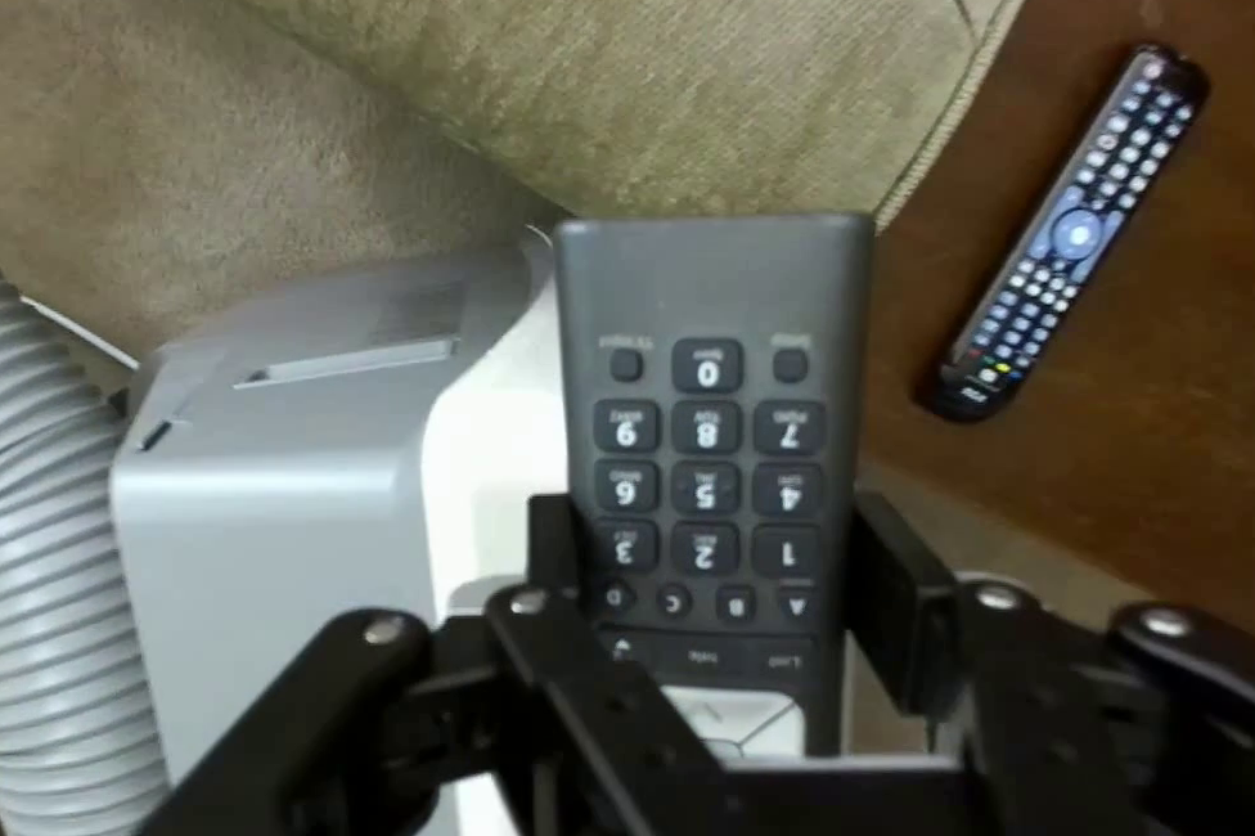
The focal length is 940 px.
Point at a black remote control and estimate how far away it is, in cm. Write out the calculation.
Pixel: (705, 476)
Edges: (714, 219), (714, 687)
Span in pixels = 687 - 219 = 468 px
True span ≈ 7.8 cm
Depth = focal length * true span / span in pixels = 940 * 7.8 / 468 = 15.7 cm
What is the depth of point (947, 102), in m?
0.40
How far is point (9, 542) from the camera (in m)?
0.52
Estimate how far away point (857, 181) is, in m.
0.41
